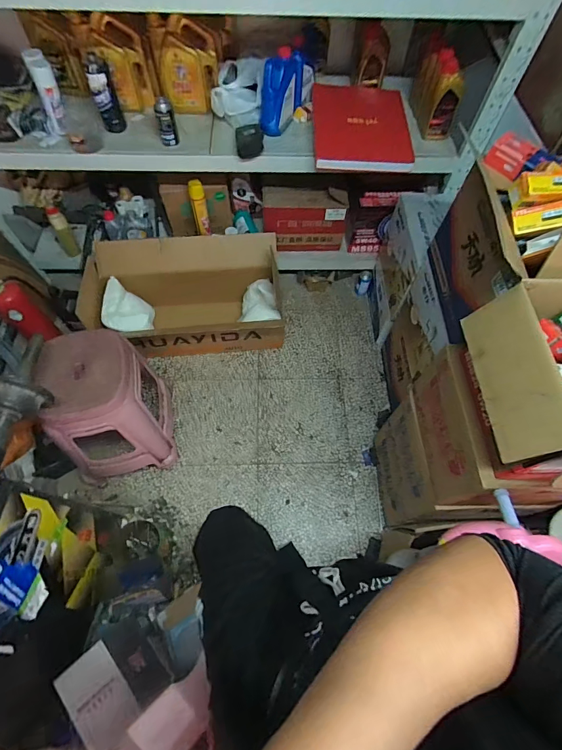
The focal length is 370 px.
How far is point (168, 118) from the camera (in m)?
1.25
